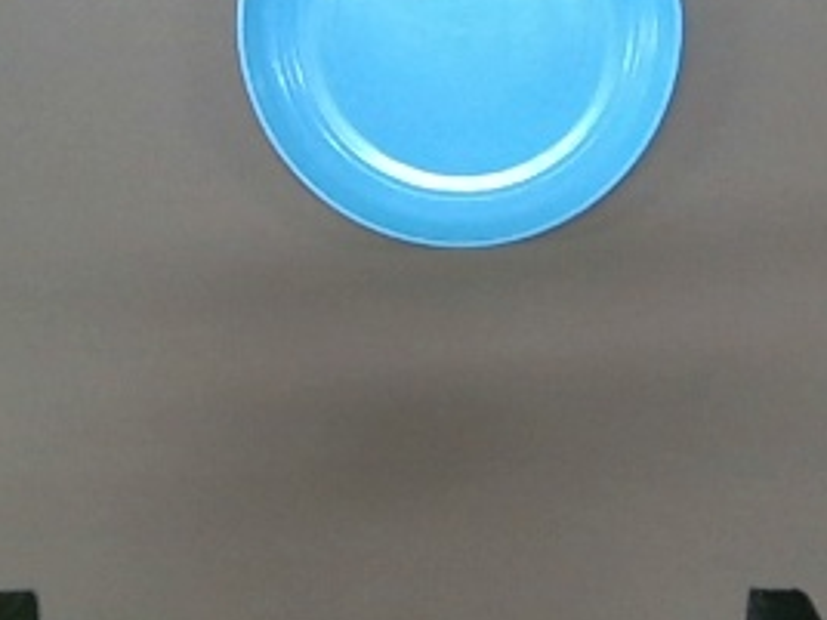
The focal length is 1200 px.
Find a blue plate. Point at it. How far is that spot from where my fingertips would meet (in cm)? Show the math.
Where the fingertips would meet: pixel (397, 616), depth: about 16.4 cm
Blue plate: pixel (458, 4), depth: about 54.7 cm
Ahead = object depth - fingertip depth = 54.7 - 16.4 = 38.3 cm
Right of the fingertips: about 0.4 cm
Down from the fingertips: about -13.5 cm
Total distance = sqrt(ahead^2 + right^2 + down^2) = sqrt(38.3^2 + 0.4^2 + (-13.5)^2) = 40.6 cm
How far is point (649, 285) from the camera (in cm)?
57.3
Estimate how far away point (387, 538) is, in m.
0.59
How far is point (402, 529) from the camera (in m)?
0.59
